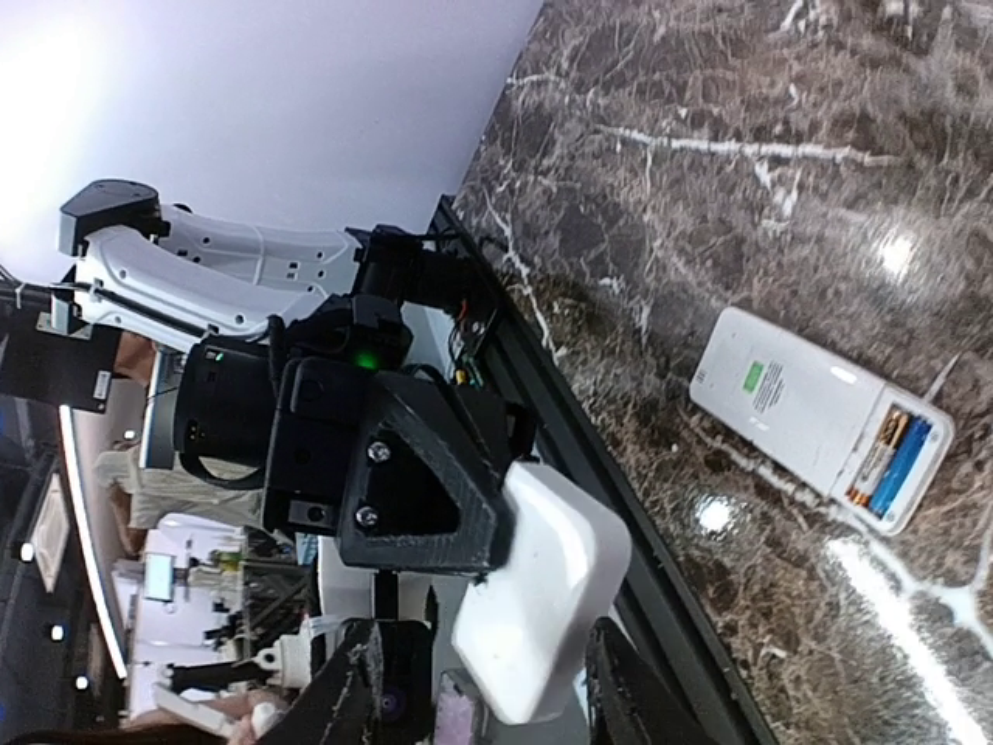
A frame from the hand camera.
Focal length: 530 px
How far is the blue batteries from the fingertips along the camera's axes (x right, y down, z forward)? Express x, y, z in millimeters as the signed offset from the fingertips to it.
167, -18, 72
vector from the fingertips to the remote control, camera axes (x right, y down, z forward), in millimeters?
144, -35, 112
